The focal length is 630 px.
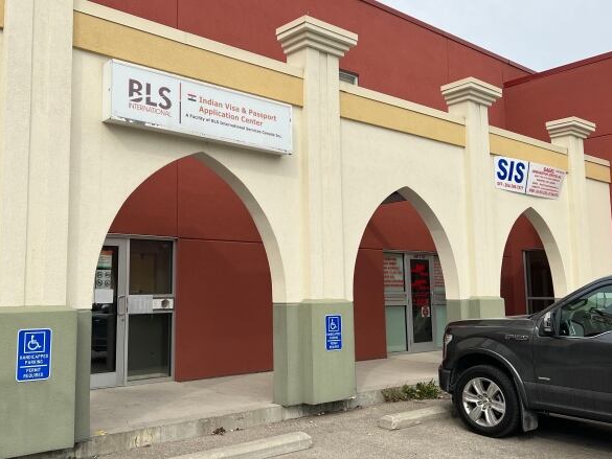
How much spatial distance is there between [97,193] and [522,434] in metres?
5.42

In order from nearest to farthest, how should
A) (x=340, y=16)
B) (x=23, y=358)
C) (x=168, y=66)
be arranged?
(x=23, y=358) → (x=168, y=66) → (x=340, y=16)

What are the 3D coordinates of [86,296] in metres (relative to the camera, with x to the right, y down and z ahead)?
(-2.23, 0.68, 6.25)

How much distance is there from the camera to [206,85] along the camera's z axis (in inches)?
286

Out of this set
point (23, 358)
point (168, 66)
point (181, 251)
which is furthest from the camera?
point (181, 251)

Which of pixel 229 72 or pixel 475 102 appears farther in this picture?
pixel 475 102

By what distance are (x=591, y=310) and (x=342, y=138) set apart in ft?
12.8

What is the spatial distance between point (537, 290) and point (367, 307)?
5.54 m

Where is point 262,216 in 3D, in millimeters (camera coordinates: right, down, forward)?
(-560, -159, 7923)

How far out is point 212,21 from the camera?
10.6m

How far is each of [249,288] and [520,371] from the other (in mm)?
5215

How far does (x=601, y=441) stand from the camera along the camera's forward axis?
699cm

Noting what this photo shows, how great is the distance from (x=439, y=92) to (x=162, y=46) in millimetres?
9367

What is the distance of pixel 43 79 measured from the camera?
6.02 m

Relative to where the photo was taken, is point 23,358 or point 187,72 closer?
point 23,358

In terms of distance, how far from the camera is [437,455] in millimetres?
6422

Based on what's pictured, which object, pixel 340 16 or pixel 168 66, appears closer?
pixel 168 66

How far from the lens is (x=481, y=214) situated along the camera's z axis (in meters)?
10.7

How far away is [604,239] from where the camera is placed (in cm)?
1406

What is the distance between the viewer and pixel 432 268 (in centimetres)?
1478

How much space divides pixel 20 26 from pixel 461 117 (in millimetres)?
7399

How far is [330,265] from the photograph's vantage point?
8381mm

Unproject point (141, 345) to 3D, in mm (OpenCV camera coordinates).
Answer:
(-2569, 1816, 9663)
